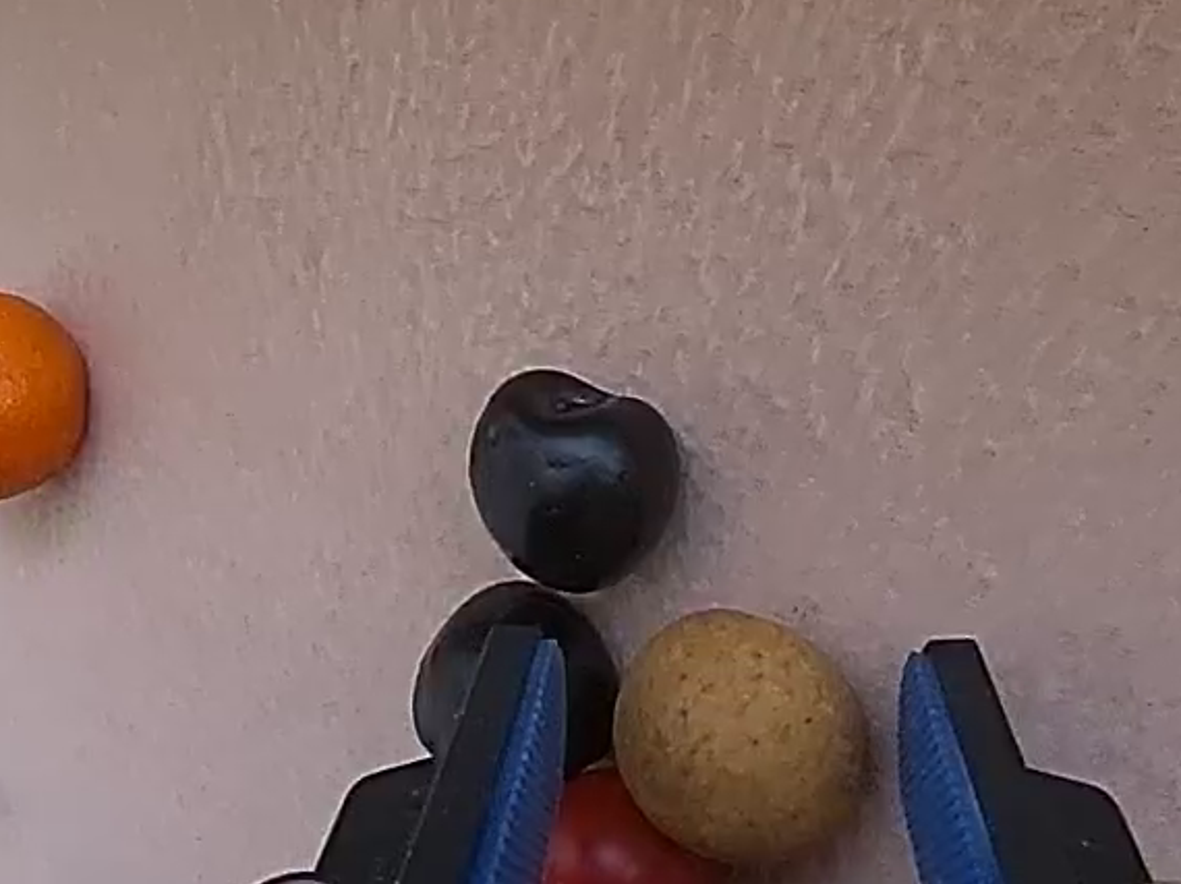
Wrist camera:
The tan round fruit at pixel (742, 735) less wide than 6cm? Reply YES or NO. YES
how far away is the tan round fruit at pixel (742, 735) from the camera in this shot
Measure in centimeters. 11.8
